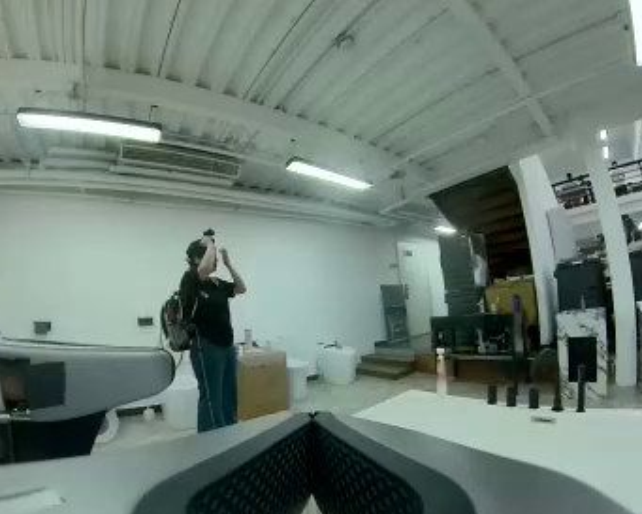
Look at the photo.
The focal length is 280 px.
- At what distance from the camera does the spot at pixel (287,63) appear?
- 189.4 centimetres.
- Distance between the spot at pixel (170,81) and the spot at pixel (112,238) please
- 186.5 centimetres.
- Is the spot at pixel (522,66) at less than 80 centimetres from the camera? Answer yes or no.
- No.
